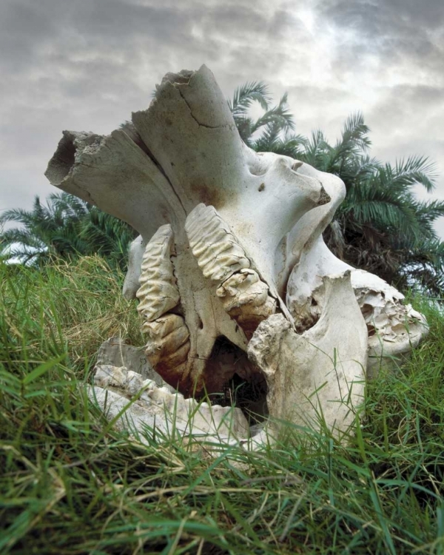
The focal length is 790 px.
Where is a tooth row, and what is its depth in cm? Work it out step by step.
Pixel: (157, 277)
Endpoints: (152, 320), (163, 226)
Apparent size = sqrt((163 - 152)^2 + (320 - 226)^2) = 95 px
True size: about 17.0 cm
Distance = focal length * true size / apparent size = 790 * 17.0 / 95 = 141.4 cm
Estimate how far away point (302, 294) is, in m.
1.456
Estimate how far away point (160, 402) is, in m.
1.236
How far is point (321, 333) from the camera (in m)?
1.309
